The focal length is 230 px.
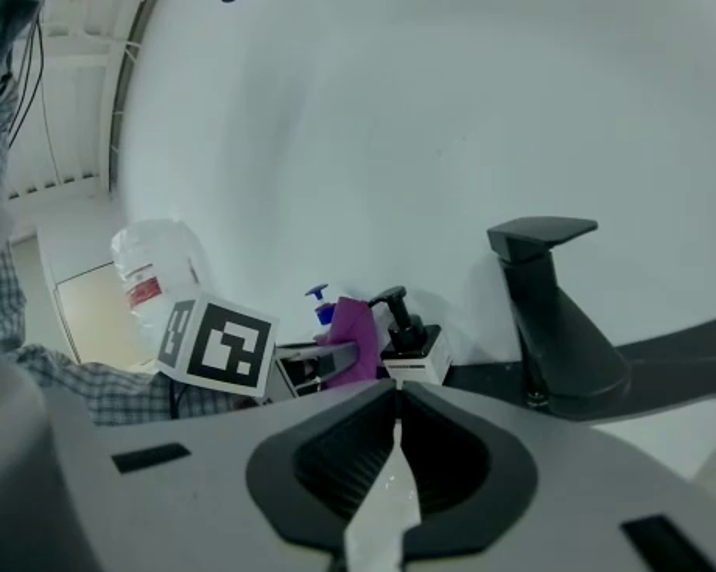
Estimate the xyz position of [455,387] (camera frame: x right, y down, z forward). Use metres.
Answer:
(0.129, 0.142, 0.293)

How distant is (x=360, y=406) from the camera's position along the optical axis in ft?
0.274

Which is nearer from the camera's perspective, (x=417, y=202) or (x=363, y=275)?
(x=417, y=202)

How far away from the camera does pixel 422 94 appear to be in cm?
20.6

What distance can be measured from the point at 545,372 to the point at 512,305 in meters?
0.091

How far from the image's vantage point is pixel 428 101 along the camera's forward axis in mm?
207

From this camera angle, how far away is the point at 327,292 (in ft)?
1.354

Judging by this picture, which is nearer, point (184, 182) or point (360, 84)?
point (360, 84)

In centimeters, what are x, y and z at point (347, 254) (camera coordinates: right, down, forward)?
(-1.6, -4.8, 35.4)

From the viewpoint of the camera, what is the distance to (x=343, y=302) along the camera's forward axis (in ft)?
0.920

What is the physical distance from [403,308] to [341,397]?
22.2cm

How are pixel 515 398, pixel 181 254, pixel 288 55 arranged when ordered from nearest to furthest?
1. pixel 515 398
2. pixel 288 55
3. pixel 181 254

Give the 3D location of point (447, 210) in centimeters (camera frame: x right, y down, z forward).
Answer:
(10.1, -8.6, 24.5)

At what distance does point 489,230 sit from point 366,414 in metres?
0.183

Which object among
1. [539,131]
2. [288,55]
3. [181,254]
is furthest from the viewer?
[181,254]

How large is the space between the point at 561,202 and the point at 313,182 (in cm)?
32.8

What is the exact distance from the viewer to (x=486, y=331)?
274 mm

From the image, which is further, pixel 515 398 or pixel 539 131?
pixel 515 398

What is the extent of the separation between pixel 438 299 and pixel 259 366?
22.3 centimetres

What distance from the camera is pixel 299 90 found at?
0.293 meters

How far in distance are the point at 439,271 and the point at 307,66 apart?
36.2cm

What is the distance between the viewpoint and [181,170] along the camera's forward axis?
2.073 ft

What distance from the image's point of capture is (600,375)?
0.075 meters
